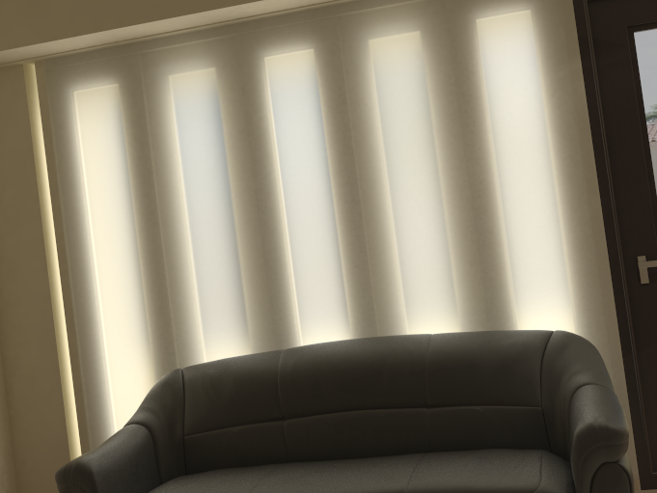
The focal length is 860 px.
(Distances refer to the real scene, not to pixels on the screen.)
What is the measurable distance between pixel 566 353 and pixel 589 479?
2.58ft

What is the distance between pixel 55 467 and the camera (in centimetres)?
485

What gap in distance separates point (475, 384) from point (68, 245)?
7.72ft

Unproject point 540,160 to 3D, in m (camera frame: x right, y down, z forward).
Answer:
(1.02, -0.41, 4.06)

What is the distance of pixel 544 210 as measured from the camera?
406 centimetres

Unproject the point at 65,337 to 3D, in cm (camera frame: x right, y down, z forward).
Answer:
(-147, 50, 490)

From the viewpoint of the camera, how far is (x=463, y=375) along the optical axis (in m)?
3.79

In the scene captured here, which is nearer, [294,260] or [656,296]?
[656,296]

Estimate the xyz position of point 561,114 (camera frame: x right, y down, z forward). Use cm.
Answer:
(112, -63, 402)

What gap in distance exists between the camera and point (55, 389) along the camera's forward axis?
483 cm

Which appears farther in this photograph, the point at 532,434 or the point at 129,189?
the point at 129,189

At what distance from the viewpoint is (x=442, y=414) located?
380 centimetres

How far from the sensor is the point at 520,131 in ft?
13.4

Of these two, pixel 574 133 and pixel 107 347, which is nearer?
pixel 574 133

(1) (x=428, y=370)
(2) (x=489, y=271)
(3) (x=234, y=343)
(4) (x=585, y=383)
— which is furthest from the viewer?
(3) (x=234, y=343)

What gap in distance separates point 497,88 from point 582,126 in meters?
0.45

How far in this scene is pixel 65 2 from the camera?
4368 mm

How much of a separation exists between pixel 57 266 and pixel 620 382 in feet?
10.1

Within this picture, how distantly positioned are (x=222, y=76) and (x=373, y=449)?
6.67 ft

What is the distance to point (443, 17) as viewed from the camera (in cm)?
414

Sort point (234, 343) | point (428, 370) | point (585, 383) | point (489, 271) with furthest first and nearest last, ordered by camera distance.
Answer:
point (234, 343), point (489, 271), point (428, 370), point (585, 383)

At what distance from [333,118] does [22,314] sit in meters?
2.07

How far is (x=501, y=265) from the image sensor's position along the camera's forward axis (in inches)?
163
